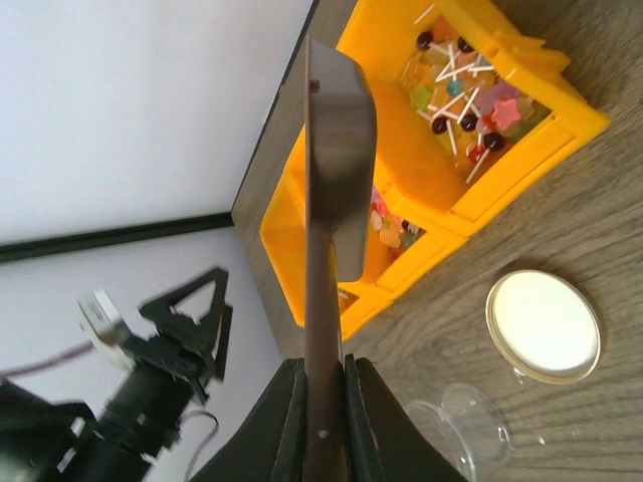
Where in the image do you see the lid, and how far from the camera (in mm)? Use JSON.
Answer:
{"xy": [542, 326], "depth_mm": 293}

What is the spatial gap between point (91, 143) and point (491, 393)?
0.597 metres

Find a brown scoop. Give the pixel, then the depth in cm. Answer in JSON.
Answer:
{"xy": [336, 150], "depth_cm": 12.8}

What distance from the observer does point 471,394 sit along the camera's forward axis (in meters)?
0.366

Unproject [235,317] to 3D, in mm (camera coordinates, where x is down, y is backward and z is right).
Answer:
(160, -817, -175)

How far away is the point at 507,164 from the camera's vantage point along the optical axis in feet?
0.824

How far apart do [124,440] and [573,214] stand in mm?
357

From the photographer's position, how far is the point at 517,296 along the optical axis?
0.305 metres

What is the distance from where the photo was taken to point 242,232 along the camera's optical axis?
82.7 centimetres

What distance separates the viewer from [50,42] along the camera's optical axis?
41.6cm

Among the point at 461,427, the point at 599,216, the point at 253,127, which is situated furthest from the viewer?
the point at 253,127

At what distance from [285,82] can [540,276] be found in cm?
43.0

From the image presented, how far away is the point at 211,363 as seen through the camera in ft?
1.059

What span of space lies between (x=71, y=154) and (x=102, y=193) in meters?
0.116

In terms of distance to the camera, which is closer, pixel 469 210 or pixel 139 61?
pixel 469 210

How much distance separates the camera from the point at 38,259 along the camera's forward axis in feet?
2.371

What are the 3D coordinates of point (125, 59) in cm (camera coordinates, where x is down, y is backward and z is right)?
(-21.8, -46.6, -23.4)

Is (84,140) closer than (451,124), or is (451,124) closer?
(451,124)

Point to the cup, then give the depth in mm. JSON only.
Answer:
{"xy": [467, 426], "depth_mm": 377}

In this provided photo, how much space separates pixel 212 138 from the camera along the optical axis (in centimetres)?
65.7
